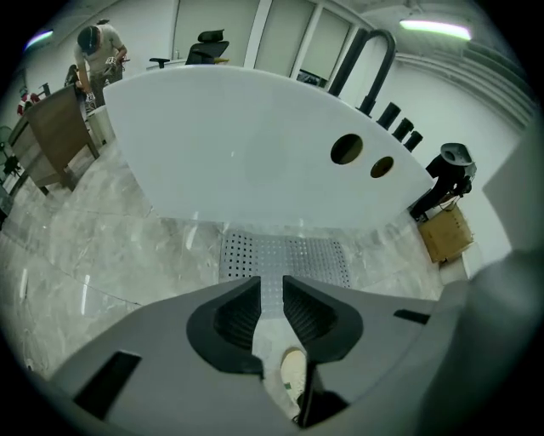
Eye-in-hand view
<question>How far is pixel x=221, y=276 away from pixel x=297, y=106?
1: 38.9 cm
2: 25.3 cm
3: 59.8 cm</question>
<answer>3</answer>
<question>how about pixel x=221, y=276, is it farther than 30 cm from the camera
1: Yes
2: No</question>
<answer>1</answer>
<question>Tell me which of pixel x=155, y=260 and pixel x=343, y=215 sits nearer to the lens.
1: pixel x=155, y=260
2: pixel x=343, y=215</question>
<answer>1</answer>
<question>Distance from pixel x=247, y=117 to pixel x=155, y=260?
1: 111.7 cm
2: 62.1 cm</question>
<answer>2</answer>
